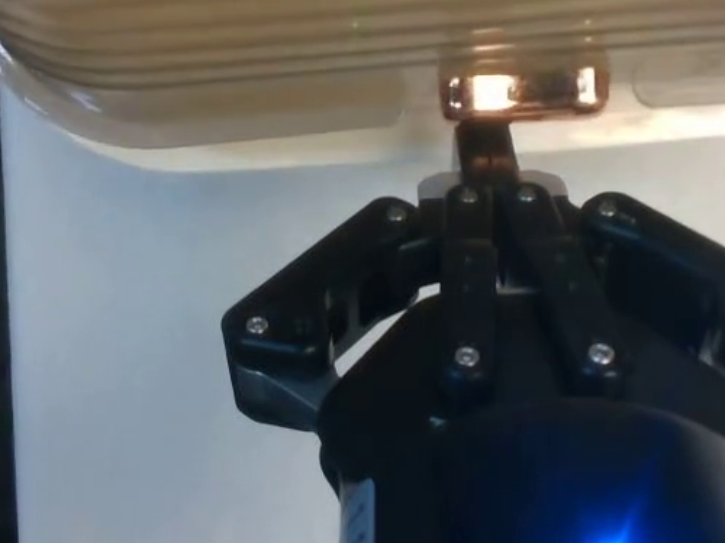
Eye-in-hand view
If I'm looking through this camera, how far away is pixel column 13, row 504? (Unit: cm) Looks like 153 cm.
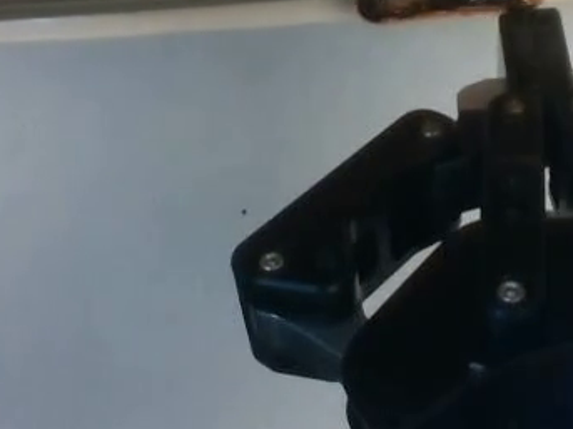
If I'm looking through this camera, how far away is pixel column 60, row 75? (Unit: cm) Looks like 43 cm.
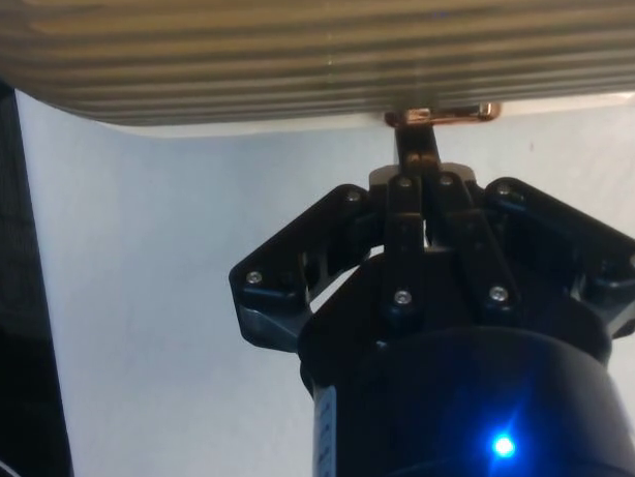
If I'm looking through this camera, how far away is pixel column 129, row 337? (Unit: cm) Looks like 50 cm.
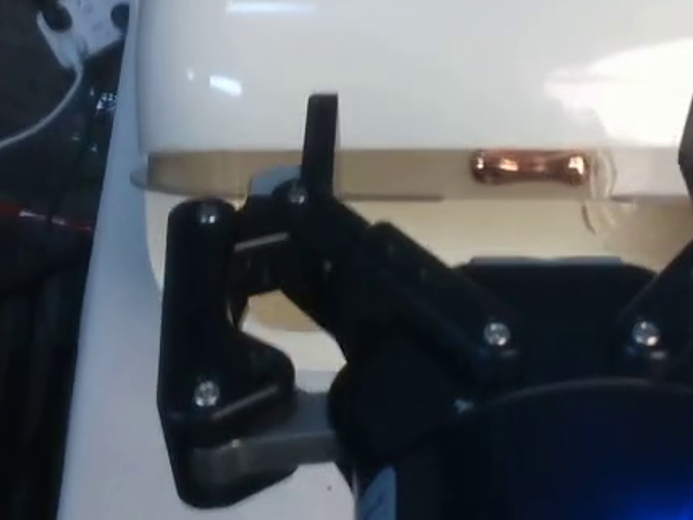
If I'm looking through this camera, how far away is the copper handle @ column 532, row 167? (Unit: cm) Looks like 35 cm.
